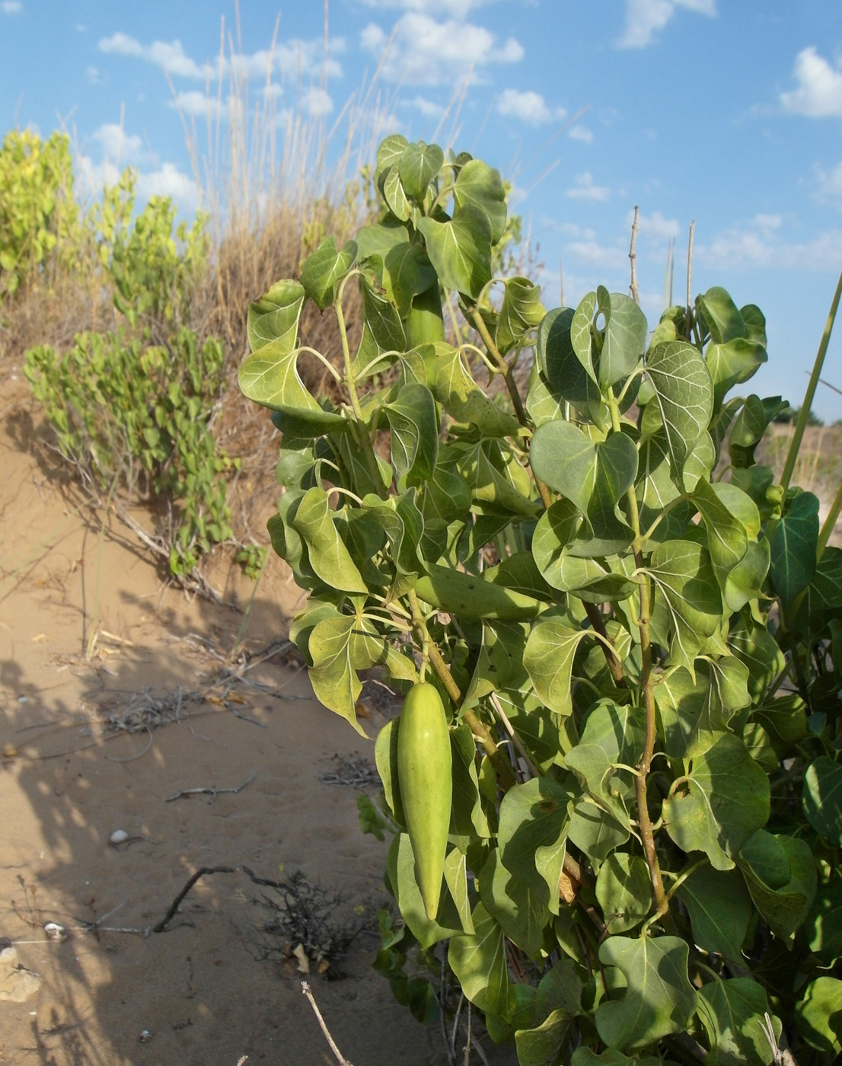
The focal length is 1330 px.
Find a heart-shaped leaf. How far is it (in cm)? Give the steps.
Location: (719, 802)
Endpoints: (698, 850), (742, 742)
Size in pixels = sqrt((742 - 698)^2 + (850 - 742)^2) = 117 px
Physical size ≈ 5.7 cm
Distance from the camera = focal length * physical size / size in pixels = 1330 * 5.7 / 117 = 64.8 cm
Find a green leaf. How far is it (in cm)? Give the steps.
Location: (680, 399)
Endpoints: (676, 341), (682, 490)
Size in pixels = sqrt((682 - 676)^2 + (490 - 341)^2) = 149 px
Physical size ≈ 6.4 cm
Distance from the camera = focal length * physical size / size in pixels = 1330 * 6.4 / 149 = 57.1 cm
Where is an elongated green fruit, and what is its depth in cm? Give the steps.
Location: (425, 786)
Endpoints: (421, 684), (432, 919)
Size in pixels = sqrt((432 - 421)^2 + (919 - 684)^2) = 235 px
Physical size ≈ 10.2 cm
Distance from the camera = focal length * physical size / size in pixels = 1330 * 10.2 / 235 = 57.7 cm
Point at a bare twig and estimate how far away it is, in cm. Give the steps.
Location: (690, 273)
Endpoints: (687, 338), (692, 221)
Size in pixels = sqrt((692 - 687)^2 + (338 - 221)^2) = 117 px
Physical size ≈ 6.7 cm
Distance from the camera = focal length * physical size / size in pixels = 1330 * 6.7 / 117 = 76.2 cm
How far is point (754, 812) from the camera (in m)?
0.65
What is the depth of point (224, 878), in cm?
134.3
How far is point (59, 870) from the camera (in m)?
1.35
